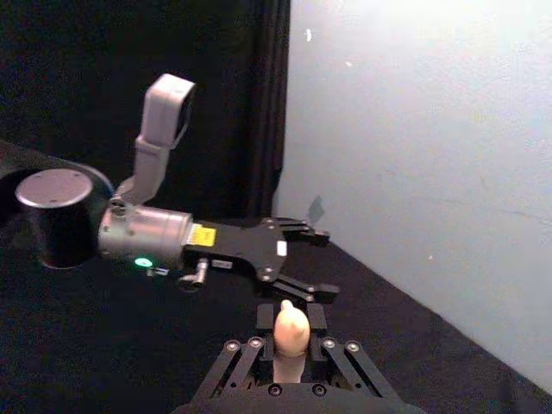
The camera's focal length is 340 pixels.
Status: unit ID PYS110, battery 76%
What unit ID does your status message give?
The unit ID is PYS110.
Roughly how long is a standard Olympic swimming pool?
A standard Olympic swimming pool is 50 metres long.
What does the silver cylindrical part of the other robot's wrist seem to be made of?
It seems to be made of metal.
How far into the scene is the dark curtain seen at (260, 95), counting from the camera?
93.7 cm
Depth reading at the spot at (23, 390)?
31.0 cm
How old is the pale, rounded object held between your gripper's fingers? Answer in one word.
Unknown
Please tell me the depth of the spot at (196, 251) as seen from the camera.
31.8 cm
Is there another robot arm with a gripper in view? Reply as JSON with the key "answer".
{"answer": "yes"}
